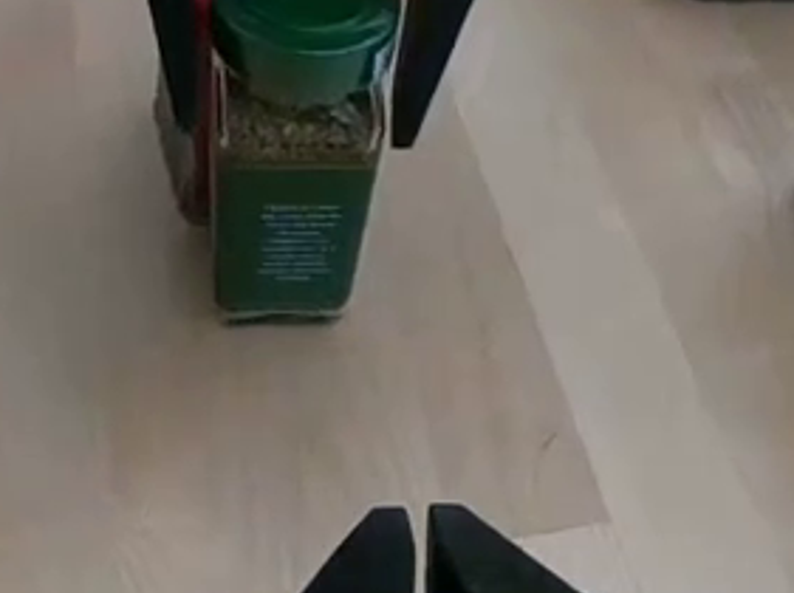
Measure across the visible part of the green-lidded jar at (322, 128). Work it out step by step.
Physical size ≈ 4.1 cm
Edges: (216, 128), (382, 128)
Apparent size = 382 - 216 = 166 px
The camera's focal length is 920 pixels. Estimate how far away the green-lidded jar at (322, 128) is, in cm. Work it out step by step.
Depth = focal length × physical size / apparent size = 920 × 4.1 / 166 = 22.7 cm
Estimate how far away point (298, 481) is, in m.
0.263
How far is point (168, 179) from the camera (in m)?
0.317
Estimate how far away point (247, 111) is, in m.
0.220
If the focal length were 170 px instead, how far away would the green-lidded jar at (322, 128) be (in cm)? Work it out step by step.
Depth = focal length × physical size / apparent size = 170 × 4.1 / 166 = 4.2 cm
